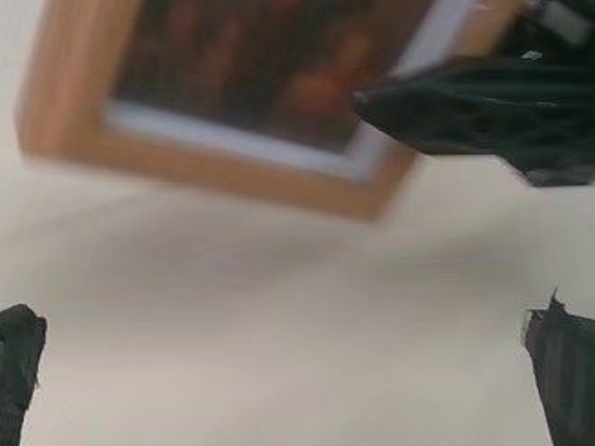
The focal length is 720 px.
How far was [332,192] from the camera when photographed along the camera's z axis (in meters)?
0.280

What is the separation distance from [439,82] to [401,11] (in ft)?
0.095

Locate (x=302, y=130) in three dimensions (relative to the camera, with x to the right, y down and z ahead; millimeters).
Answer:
(1, -33, 259)

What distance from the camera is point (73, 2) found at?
8.07 inches

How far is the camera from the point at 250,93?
9.55 inches

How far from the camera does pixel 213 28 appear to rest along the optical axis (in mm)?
223

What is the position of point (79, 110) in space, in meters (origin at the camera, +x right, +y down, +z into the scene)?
(-0.067, -0.035, 0.218)

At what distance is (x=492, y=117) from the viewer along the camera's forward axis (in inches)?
9.33

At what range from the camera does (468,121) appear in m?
0.238

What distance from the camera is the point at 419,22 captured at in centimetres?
24.7

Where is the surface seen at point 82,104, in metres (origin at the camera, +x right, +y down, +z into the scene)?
(-0.066, -0.036, 0.217)

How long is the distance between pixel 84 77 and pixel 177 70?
1.16 inches

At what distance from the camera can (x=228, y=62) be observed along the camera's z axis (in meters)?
0.233

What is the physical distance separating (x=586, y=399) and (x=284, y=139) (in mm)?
182

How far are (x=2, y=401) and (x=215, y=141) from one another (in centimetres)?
17.1

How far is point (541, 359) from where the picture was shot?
0.103 metres

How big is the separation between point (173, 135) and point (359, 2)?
0.073 m
